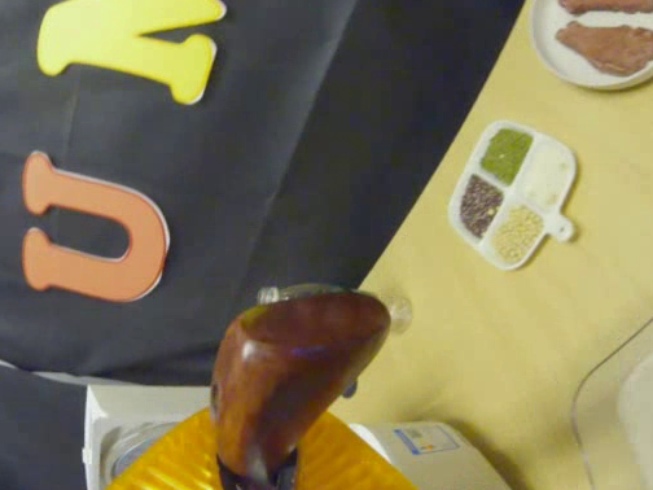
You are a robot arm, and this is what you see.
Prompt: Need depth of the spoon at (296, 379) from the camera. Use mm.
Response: About 76 mm.

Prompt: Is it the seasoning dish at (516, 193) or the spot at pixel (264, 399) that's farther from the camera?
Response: The seasoning dish at (516, 193).

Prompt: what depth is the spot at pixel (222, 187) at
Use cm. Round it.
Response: I'd estimate 66 cm.

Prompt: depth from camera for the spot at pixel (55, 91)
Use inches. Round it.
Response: Somewhere near 20 in.

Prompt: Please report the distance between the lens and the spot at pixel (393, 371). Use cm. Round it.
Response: I'd estimate 61 cm.

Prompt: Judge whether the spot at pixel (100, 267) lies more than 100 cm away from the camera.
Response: no

